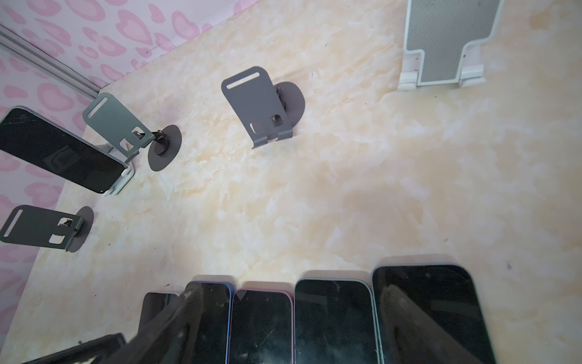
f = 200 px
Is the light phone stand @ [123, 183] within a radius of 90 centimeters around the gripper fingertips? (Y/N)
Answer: Y
